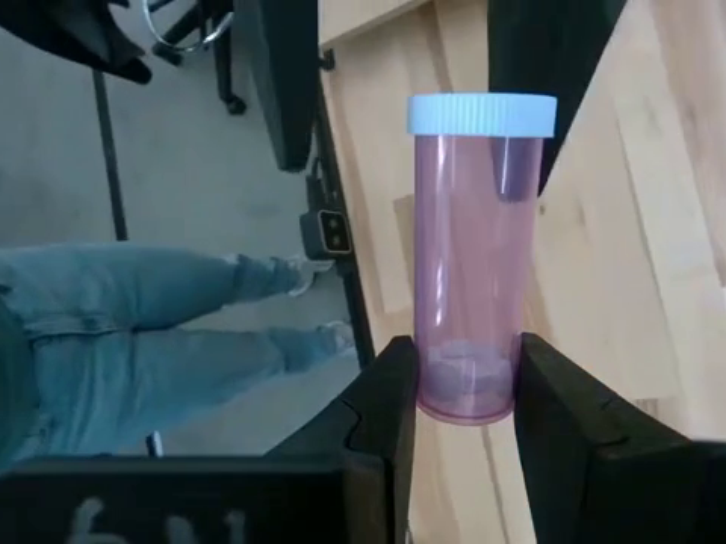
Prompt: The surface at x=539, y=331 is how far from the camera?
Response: 16.9in.

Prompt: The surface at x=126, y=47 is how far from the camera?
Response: 61.8in.

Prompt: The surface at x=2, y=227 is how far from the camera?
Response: 96.7in.

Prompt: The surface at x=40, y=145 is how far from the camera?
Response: 90.7in.

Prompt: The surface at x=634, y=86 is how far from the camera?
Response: 15.2in.

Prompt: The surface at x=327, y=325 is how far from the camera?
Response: 59.1in.

